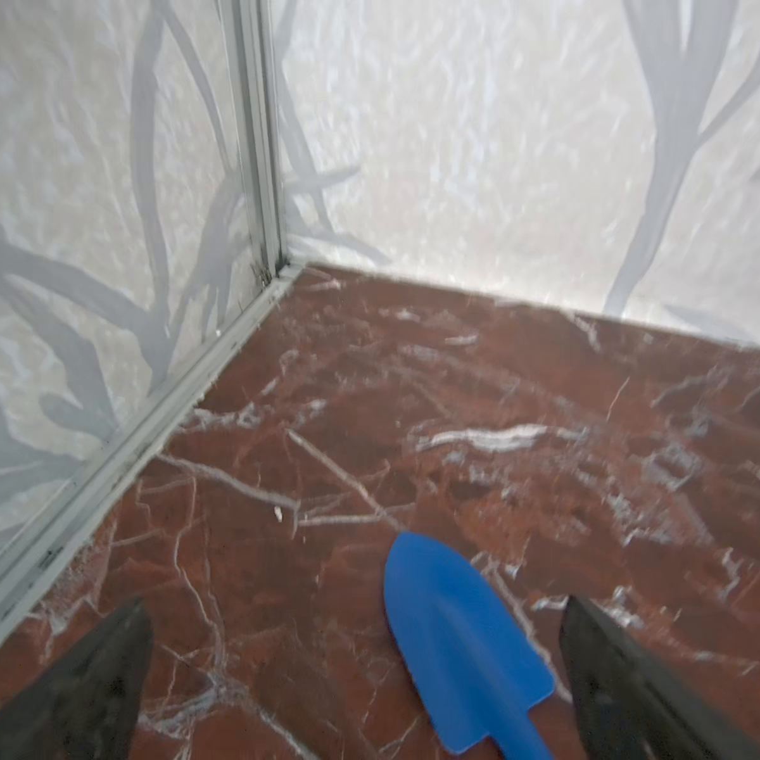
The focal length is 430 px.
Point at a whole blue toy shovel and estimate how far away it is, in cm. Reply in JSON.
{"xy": [481, 676], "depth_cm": 19.6}
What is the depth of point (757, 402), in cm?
34.3
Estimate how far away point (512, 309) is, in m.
0.431
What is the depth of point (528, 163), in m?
0.404
